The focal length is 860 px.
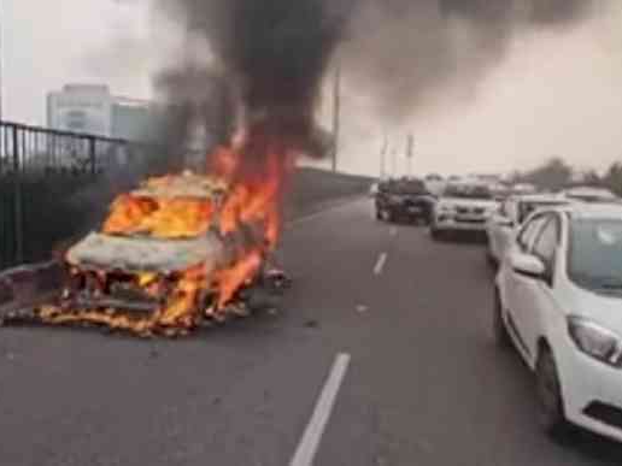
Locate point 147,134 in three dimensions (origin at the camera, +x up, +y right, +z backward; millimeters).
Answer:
(1818, -3002, -15772)

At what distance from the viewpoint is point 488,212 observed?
843 inches

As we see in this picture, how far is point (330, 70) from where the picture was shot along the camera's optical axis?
55.7 feet

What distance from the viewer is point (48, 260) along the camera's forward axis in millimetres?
11734

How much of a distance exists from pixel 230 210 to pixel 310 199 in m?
26.2

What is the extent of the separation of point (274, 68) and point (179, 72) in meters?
1.73

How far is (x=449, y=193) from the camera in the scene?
75.0 ft

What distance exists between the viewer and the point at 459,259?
1765 cm

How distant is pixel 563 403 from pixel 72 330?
4.99 meters

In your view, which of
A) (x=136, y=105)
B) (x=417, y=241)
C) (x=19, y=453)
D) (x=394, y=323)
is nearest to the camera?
(x=19, y=453)

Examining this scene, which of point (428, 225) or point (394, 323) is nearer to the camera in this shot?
point (394, 323)

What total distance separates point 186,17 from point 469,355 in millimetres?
9231

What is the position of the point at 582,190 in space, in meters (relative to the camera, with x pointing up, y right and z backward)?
(1.03, 6.63, -21.43)

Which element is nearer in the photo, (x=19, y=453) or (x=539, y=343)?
(x=19, y=453)

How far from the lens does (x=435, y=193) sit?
92.7 ft

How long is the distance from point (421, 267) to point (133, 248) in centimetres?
772

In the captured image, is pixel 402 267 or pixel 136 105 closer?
pixel 402 267

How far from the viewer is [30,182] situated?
11537 mm

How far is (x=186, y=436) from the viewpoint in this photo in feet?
17.1

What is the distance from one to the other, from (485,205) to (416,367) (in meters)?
15.1

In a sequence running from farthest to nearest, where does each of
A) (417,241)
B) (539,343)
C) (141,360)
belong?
(417,241) > (141,360) > (539,343)

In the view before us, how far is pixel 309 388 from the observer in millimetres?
6557

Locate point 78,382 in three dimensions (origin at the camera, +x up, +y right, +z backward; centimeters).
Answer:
(-113, -175, -646)
